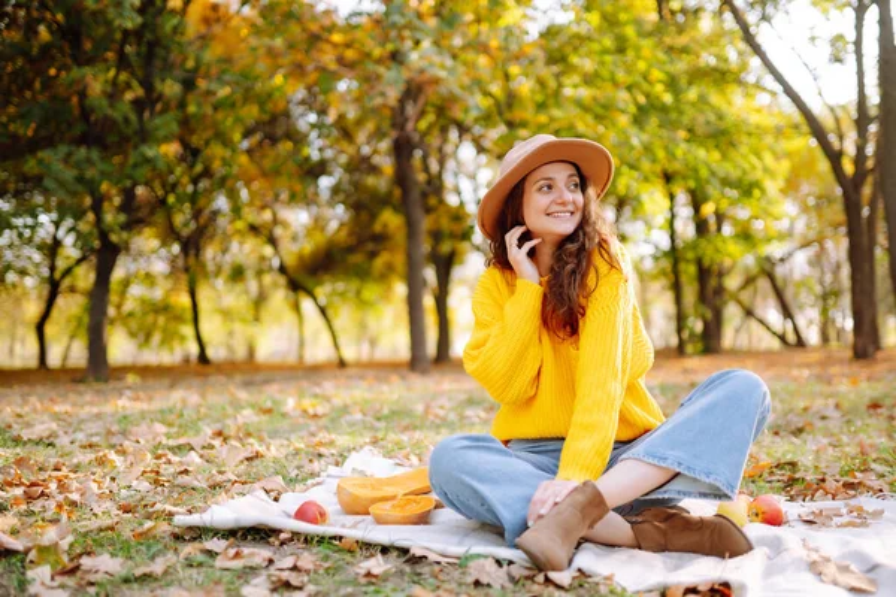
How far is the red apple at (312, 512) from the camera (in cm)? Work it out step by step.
Edges: (293, 514), (328, 514)
Actual span ≈ 15.2 cm
Apparent span = 328 - 293 = 35 px
Focal length ≈ 730 px
Depth = focal length · actual span / apparent span = 730 · 15.2 / 35 = 317.0 cm
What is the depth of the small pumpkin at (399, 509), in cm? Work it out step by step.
Edges: (369, 509), (435, 509)
Actual span ≈ 29.9 cm
Apparent span = 435 - 369 = 66 px
Depth = focal length · actual span / apparent span = 730 · 29.9 / 66 = 330.7 cm
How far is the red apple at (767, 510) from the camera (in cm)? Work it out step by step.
Edges: (749, 514), (785, 514)
Actual span ≈ 16.3 cm
Apparent span = 785 - 749 = 36 px
Depth = focal length · actual span / apparent span = 730 · 16.3 / 36 = 330.5 cm
